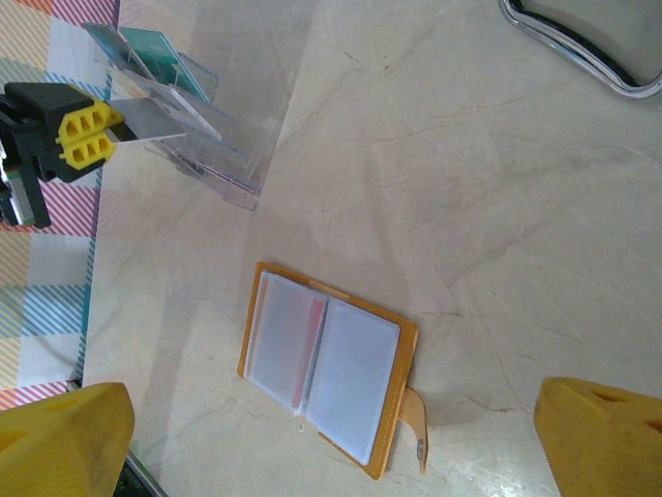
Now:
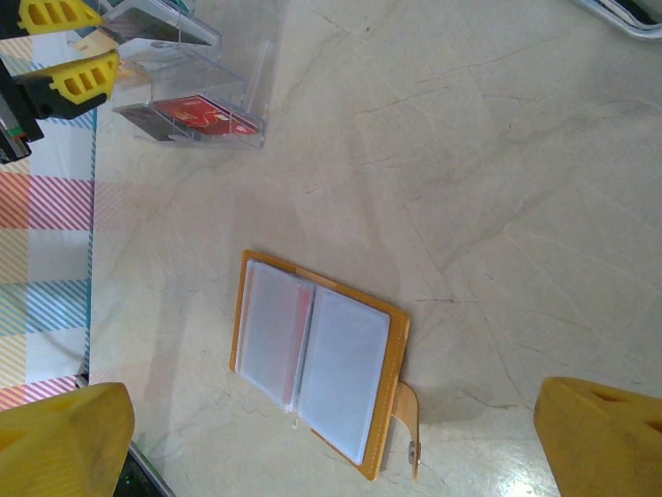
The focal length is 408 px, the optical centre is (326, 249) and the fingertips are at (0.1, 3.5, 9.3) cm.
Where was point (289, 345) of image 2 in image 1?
[300, 352]
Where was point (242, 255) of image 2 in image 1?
[256, 266]
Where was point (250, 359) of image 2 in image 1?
[260, 365]
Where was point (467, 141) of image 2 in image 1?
[475, 172]
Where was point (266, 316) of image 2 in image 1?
[278, 324]
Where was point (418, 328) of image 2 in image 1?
[425, 338]
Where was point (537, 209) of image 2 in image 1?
[536, 235]
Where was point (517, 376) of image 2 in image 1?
[515, 382]
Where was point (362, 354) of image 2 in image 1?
[372, 362]
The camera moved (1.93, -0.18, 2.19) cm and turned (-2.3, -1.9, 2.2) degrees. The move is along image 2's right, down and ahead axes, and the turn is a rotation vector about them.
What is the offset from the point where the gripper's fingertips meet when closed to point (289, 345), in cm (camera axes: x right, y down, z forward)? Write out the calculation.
In image 1: (300, 352)
Lens distortion: small
Without the rotation = (300, 352) rotated by (2.3, 1.9, -2.2) degrees = (317, 335)
Disparity in x = 317 - 289 = 28 px
Pixels from centre = 317 - 326 = -9 px
Depth = (focal length * move right - pixels from centre * move ahead) / disparity = (408 * 1.93 - (-9) * 2.19) / 28 = (787.44 - (-19.71)) / 28 = 807.15 / 28 = 28.8 cm
Right of the camera = (x - centre x) * depth / focal length = (289 - 326) * 28.8 / 408 = -2.6 cm
Down from the camera = (y - centre y) * depth / focal length = (345 - 249) * 28.8 / 408 = 6.8 cm
Offset = (right, down, depth) - fingertips = (-2.6, 6.8, 28.8) - (0.1, 3.5, 9.3) = (-2.7, 3.3, 19.5) cm
Would closing now pinch that exact spot? no
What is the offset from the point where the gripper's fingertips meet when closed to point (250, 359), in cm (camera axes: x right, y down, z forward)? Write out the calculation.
In image 1: (260, 365)
Lens distortion: small
Without the rotation = (260, 365) rotated by (2.3, 1.9, -2.2) degrees = (279, 349)
Disparity in x = 279 - 250 = 29 px
Pixels from centre = 279 - 326 = -47 px
Depth = (focal length * move right - pixels from centre * move ahead) / disparity = (408 * 1.93 - (-47) * 2.19) / 29 = (787.44 - (-102.93)) / 29 = 890.37 / 29 = 30.7 cm
Right of the camera = (x - centre x) * depth / focal length = (250 - 326) * 30.7 / 408 = -5.7 cm
Down from the camera = (y - centre y) * depth / focal length = (359 - 249) * 30.7 / 408 = 8.3 cm
Offset = (right, down, depth) - fingertips = (-5.7, 8.3, 30.7) - (0.1, 3.5, 9.3) = (-5.8, 4.8, 21.4) cm
Would closing now pinch that exact spot? no
